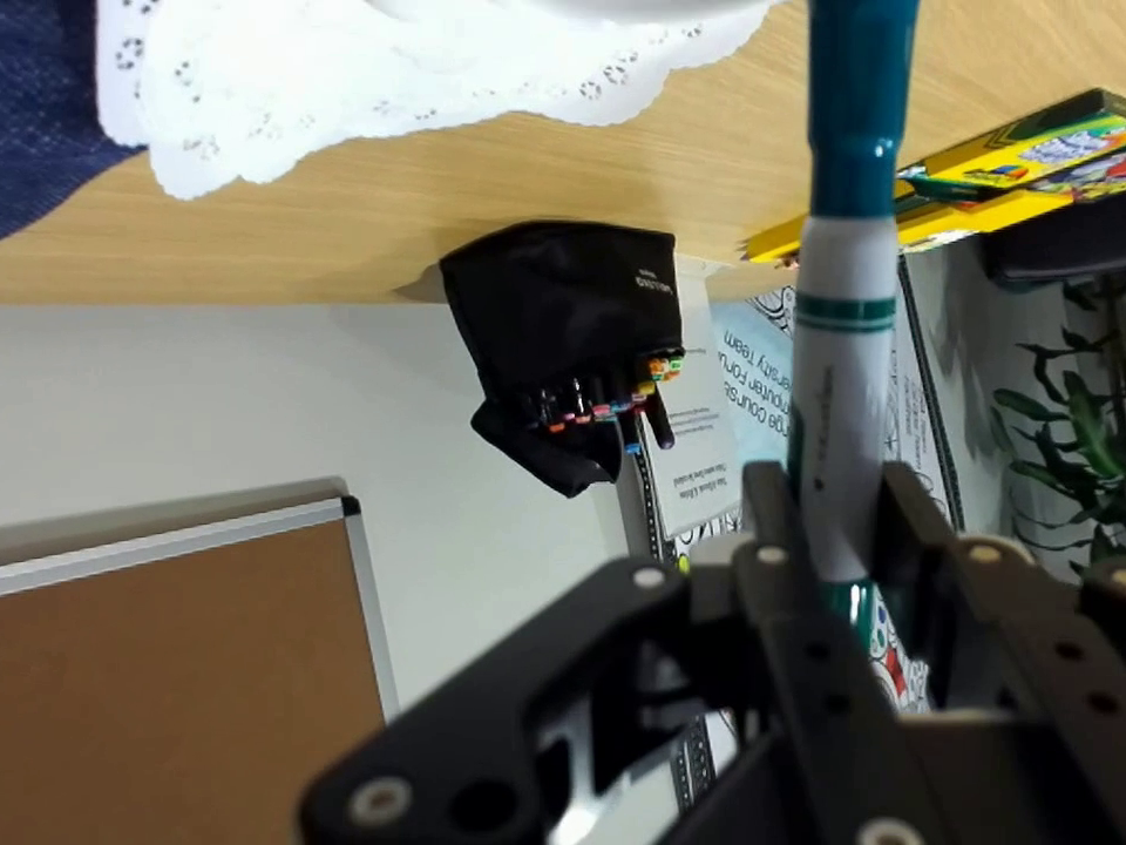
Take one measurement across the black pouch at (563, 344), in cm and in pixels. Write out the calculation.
True size ≈ 24.6 cm
Endpoints: (554, 222), (576, 494)
Apparent size = √((576 − 554)² + (494 − 222)²) = 273 px
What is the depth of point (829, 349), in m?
0.145
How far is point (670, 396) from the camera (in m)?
0.948
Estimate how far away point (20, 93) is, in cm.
26.0
